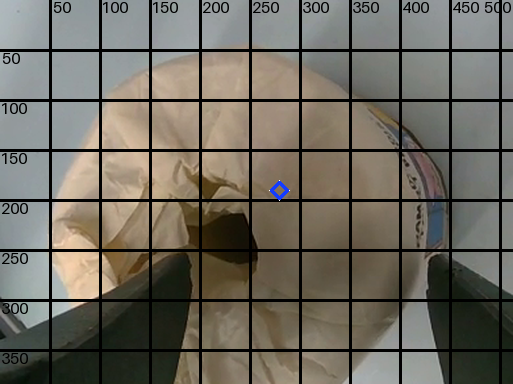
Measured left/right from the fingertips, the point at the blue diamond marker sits 7 mm to the left.
